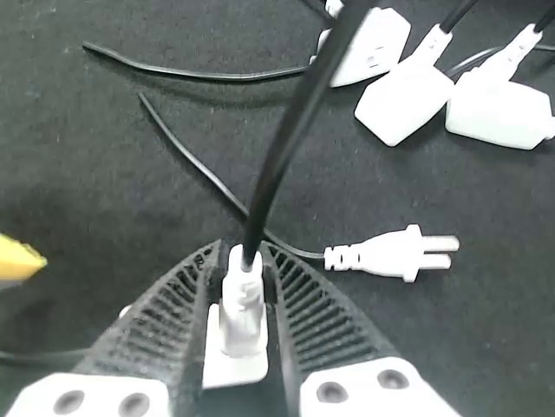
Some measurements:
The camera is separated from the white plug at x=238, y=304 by 4.7 inches.
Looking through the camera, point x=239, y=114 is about 8.1 inches away.
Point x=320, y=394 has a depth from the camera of 2.9 inches.
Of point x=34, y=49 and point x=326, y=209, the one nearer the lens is point x=326, y=209.
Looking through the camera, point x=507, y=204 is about 7.8 inches away.
